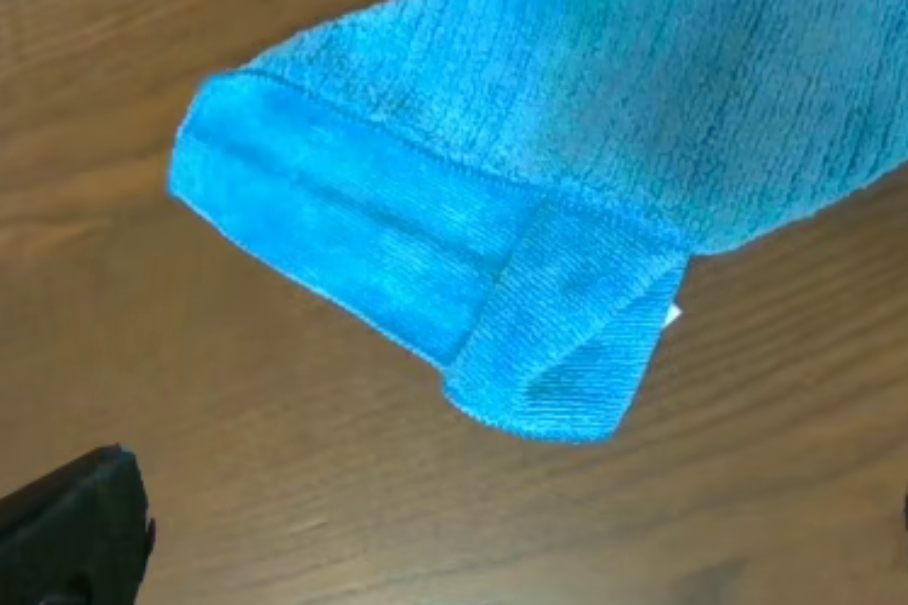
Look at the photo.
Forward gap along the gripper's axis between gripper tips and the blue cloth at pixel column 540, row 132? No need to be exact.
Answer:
~7 in
